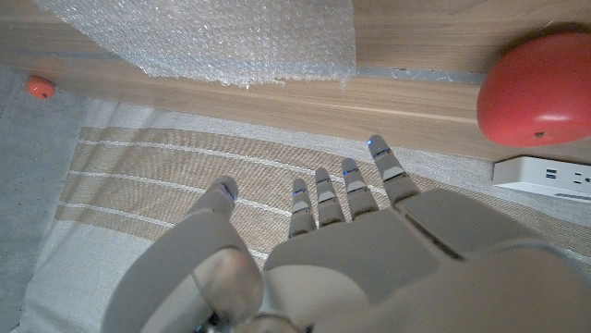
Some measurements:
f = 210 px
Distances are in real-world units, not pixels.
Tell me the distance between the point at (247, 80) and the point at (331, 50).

About 151 millimetres apart.

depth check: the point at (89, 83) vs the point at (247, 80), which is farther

the point at (89, 83)

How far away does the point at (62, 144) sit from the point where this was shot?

767 millimetres from the camera.

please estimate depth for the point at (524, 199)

Estimated at 389 millimetres.

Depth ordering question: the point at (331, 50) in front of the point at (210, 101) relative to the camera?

yes

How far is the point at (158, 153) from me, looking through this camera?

About 662 millimetres.

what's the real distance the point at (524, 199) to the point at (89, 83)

Straight line: 1090 millimetres.

